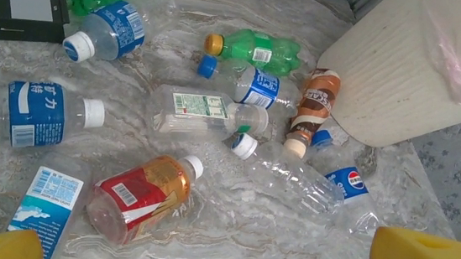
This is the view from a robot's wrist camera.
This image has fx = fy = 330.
Input: If I nudge the gripper to the left, will it move toward the orange cap at x=213, y=47?
Output: no
Input: left or right: the green bottle at x=273, y=55 position relative to gripper in the image?
Output: right
Input: Could you check whether the gripper is right or left of the blue label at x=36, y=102 in this image?
Output: right
